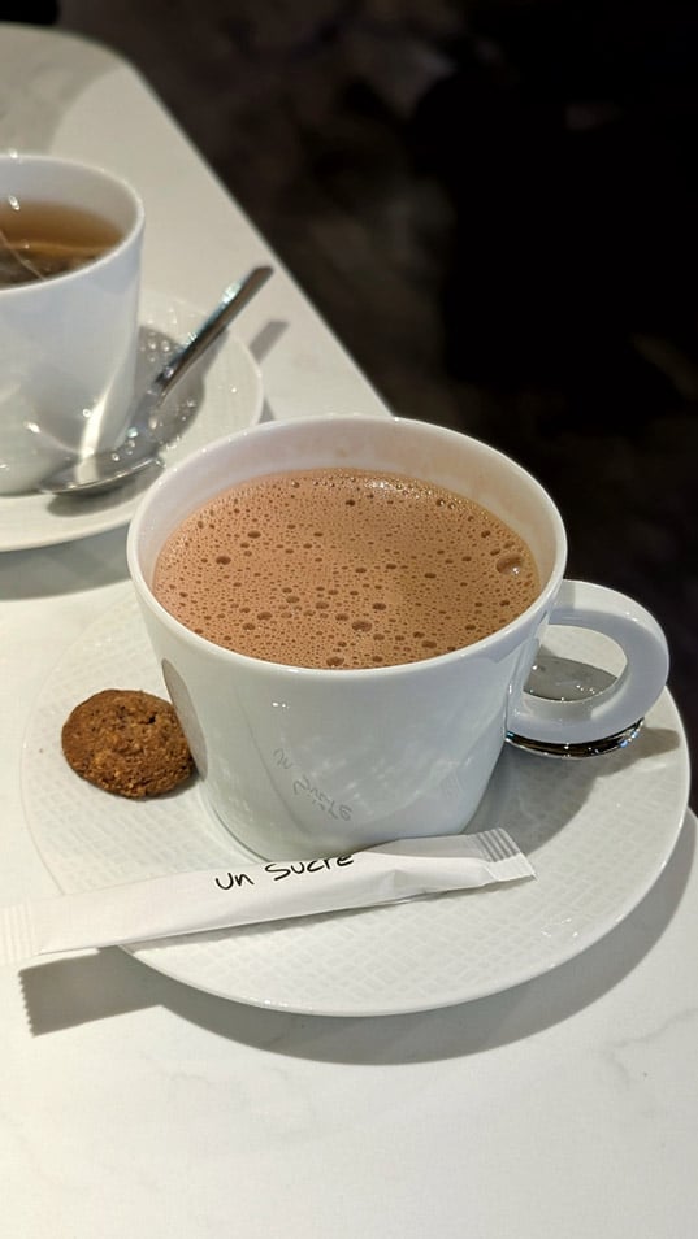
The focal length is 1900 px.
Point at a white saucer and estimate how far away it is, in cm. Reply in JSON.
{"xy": [381, 944], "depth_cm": 39.7}
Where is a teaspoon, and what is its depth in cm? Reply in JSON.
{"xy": [150, 401], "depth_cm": 57.0}
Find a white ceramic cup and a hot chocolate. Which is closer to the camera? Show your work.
White ceramic cup: pixel (378, 716), depth: about 38.6 cm
Hot chocolate: pixel (343, 569), depth: about 44.1 cm
Depths: 38.6 < 44.1
Closer to the camera: white ceramic cup
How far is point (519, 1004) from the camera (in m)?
0.408
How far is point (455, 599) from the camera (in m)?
0.432
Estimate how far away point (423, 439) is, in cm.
45.8
